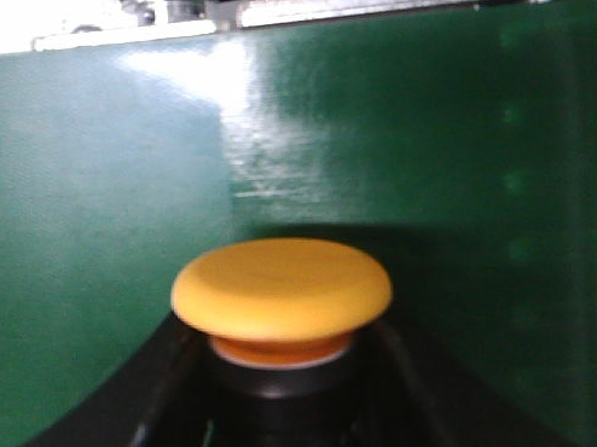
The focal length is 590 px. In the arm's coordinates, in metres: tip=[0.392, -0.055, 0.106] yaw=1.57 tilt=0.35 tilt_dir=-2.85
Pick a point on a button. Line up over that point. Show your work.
Button: at (280, 289)
Going straight down, the gripper lands at: (294, 335)
Offset right in the picture ~ 0.001 m
Offset up in the picture ~ 0.015 m
Picture right, in the arm's axes = (cos(yaw), sin(yaw)) = (cos(1.57), sin(1.57)) = (0.001, 1.000)
Picture up, in the arm's axes = (-sin(yaw), cos(yaw)) = (-1.000, 0.001)
Move = offset right * picture right + offset up * picture up = 0.001 * (0.001, 1.000) + 0.015 * (-1.000, 0.001) = (-0.015, 0.001) m
Target = tip + move = (0.392, -0.055) + (-0.015, 0.001) = (0.377, -0.054) m
Distance to move = sqrt((-0.015)**2 + 0.001**2) = 0.015 m
Lined up to begin with (within 0.02 m)? 0.015 < 0.02, so yes
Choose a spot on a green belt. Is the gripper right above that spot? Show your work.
Green belt: at (41, 198)
Going straight down, the gripper lands at: (294, 335)
Offset right in the picture ~ -0.061 m
Offset up in the picture ~ 0.027 m
Picture right, in the arm's axes = (cos(yaw), sin(yaw)) = (cos(1.57), sin(1.57)) = (0.001, 1.000)
Picture up, in the arm's axes = (-sin(yaw), cos(yaw)) = (-1.000, 0.001)
Move = offset right * picture right + offset up * picture up = -0.061 * (0.001, 1.000) + 0.027 * (-1.000, 0.001) = (-0.027, -0.061) m
Target = tip + move = (0.392, -0.055) + (-0.027, -0.061) = (0.365, -0.116) m
Distance to move = sqrt((-0.027)**2 + (-0.061)**2) = 0.067 m
Lined up (within 0.02 m)? 0.067 >= 0.02, so no
